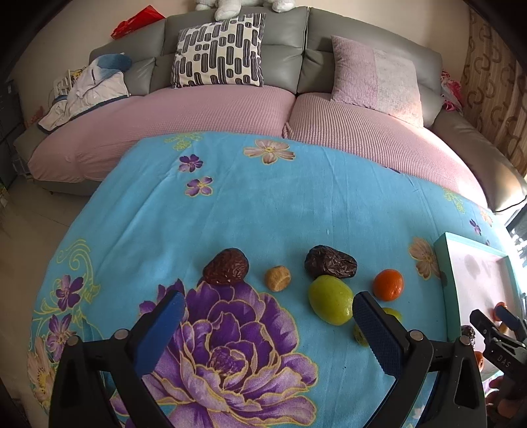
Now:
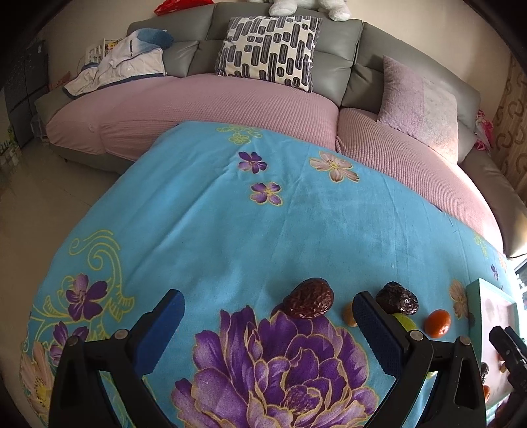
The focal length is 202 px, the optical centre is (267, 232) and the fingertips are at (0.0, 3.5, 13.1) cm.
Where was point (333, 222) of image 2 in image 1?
[259, 199]
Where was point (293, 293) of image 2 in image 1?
[210, 263]
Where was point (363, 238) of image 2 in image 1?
[291, 209]
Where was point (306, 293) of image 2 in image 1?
[217, 261]
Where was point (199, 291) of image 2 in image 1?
[142, 271]
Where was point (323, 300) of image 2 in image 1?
[232, 265]
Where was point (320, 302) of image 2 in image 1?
[230, 267]
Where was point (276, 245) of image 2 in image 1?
[204, 227]
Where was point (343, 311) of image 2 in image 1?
[266, 278]
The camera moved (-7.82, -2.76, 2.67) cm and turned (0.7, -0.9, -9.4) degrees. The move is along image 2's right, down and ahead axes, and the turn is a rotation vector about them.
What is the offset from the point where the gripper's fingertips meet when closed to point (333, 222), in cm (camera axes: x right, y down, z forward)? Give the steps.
In image 1: (259, 199)
Lens distortion: small
With the camera's turn undone = (259, 199) rotated by (-0.7, 0.9, 9.4) degrees = (267, 201)
Shift in x = 267 - 333 = -66 px
Pixels from centre = 267 - 267 = 0 px
Depth = (focal length * move right - pixels from centre * move ahead) / shift = (202 * (-7.82) - 0 * 2.67) / (-66) = (-1579.64 - 0) / (-66) = -1579.64 / (-66) = 23.9 cm
Right of the camera ~ 8.2 cm
Down from the camera ~ -1.2 cm
Offset = (right, down, depth) - fingertips = (8.2, -1.2, 23.9) - (0.0, 3.5, 13.1) = (8.2, -4.7, 10.8) cm
Would the fingertips close on that exact spot? no
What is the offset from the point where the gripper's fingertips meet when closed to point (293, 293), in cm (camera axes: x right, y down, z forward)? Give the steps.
In image 1: (210, 263)
Lens distortion: small
With the camera's turn undone = (210, 263) rotated by (-0.7, 0.9, 9.4) degrees = (209, 256)
Shift in x = 209 - 293 = -84 px
Pixels from centre = 209 - 267 = -58 px
Depth = (focal length * move right - pixels from centre * move ahead) / shift = (202 * (-7.82) - (-58) * 2.67) / (-84) = (-1579.64 - (-154.86)) / (-84) = -1424.78 / (-84) = 17.0 cm
Right of the camera ~ 2.3 cm
Down from the camera ~ 5.3 cm
Offset = (right, down, depth) - fingertips = (2.3, 5.3, 17.0) - (0.0, 3.5, 13.1) = (2.3, 1.8, 3.9) cm
Would the fingertips close on that exact spot? no
